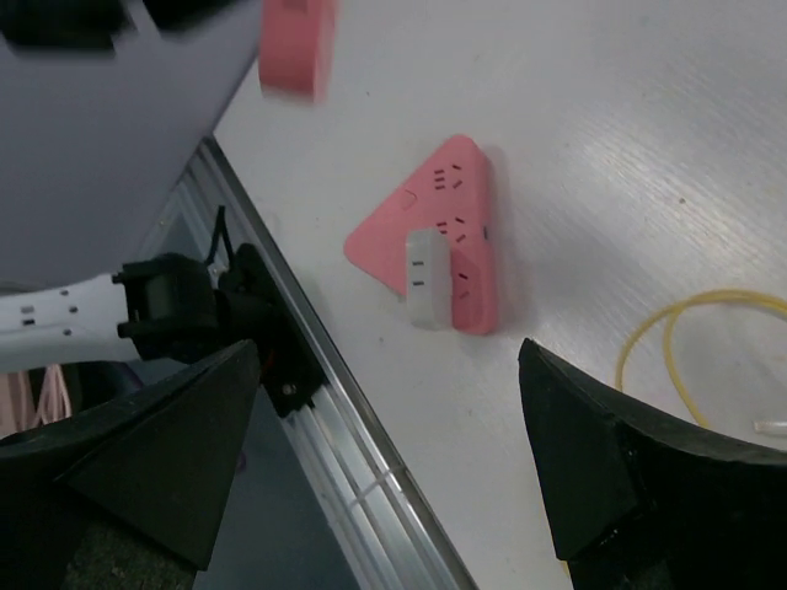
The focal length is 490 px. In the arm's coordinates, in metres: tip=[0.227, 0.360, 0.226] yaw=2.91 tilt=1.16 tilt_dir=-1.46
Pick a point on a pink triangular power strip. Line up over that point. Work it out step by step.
Pink triangular power strip: pixel (444, 196)
Where the gripper would land: (597, 364)
Offset right in the picture ≈ -0.093 m
Offset up in the picture ≈ 0.127 m
Picture right, in the arm's axes = (cos(yaw), sin(yaw)) = (cos(2.91), sin(2.91)) = (-0.973, 0.230)
Picture up, in the arm's axes = (-sin(yaw), cos(yaw)) = (-0.230, -0.973)
Move = offset right × picture right + offset up × picture up = -0.093 × (-0.973, 0.230) + 0.127 × (-0.230, -0.973) = (0.061, -0.145) m
New position = tip + move = (0.227, 0.360) + (0.061, -0.145) = (0.288, 0.215) m
Distance to move = √(0.061² + (-0.145)²) = 0.157 m
Already lined up (within 0.02 m)? 0.157 ≥ 0.02, so no
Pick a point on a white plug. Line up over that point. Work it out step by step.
White plug: pixel (431, 285)
Where the gripper would land: (597, 364)
Offset right in the picture ≈ -0.071 m
Offset up in the picture ≈ 0.048 m
Picture right, in the arm's axes = (cos(yaw), sin(yaw)) = (cos(2.91), sin(2.91)) = (-0.973, 0.230)
Picture up, in the arm's axes = (-sin(yaw), cos(yaw)) = (-0.230, -0.973)
Move = offset right × picture right + offset up × picture up = -0.071 × (-0.973, 0.230) + 0.048 × (-0.230, -0.973) = (0.058, -0.063) m
New position = tip + move = (0.227, 0.360) + (0.058, -0.063) = (0.285, 0.297) m
Distance to move = √(0.058² + (-0.063)²) = 0.086 m
Already lined up (within 0.02 m)? 0.086 ≥ 0.02, so no
